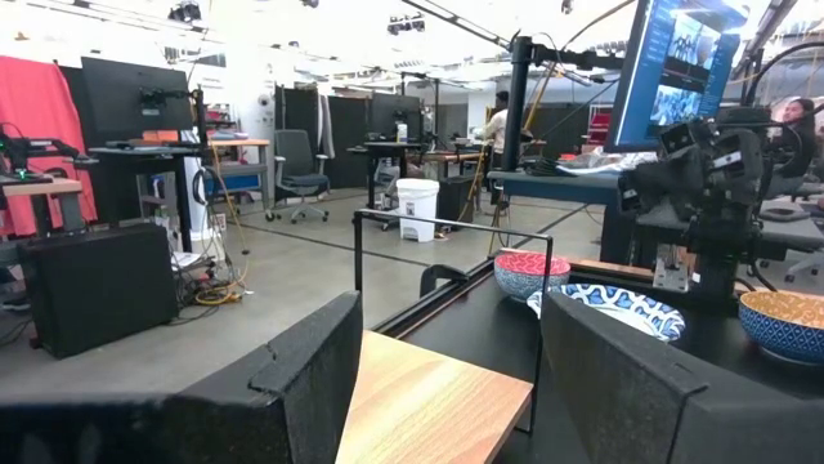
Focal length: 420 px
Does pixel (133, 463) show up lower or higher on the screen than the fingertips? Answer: lower
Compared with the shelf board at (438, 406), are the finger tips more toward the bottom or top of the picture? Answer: top
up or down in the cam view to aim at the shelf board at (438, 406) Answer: down
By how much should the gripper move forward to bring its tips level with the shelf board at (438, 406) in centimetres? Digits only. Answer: 18.3
